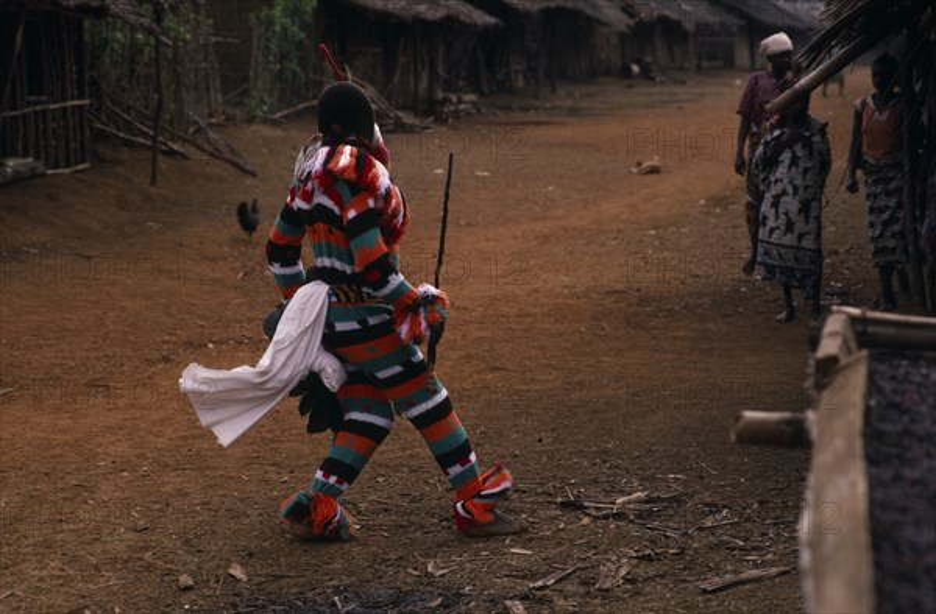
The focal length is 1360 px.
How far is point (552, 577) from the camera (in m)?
4.615
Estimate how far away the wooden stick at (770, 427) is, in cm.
246.1
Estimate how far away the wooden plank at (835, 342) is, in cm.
253.1
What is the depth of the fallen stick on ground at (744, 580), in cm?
447.7
